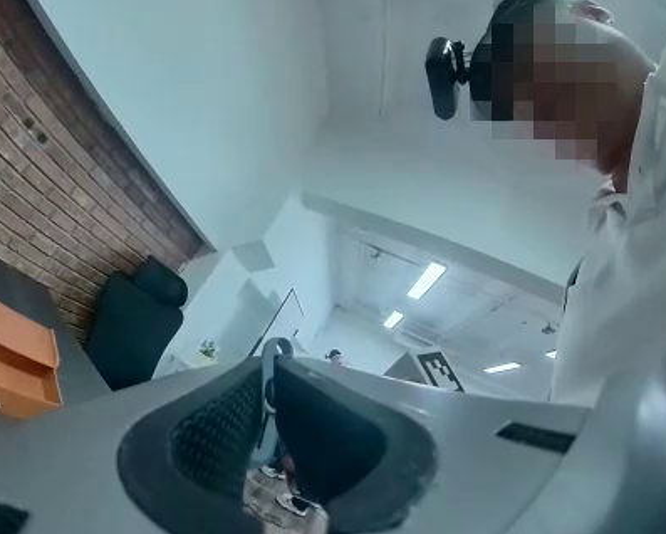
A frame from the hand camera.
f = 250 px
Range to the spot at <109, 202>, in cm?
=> 75.1 cm
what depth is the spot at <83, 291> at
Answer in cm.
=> 76.2 cm
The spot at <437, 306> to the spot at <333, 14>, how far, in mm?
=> 4856 mm
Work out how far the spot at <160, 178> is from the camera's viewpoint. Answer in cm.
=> 83.7 cm
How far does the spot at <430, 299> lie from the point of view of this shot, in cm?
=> 488.2 cm
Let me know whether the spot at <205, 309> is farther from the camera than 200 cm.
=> No
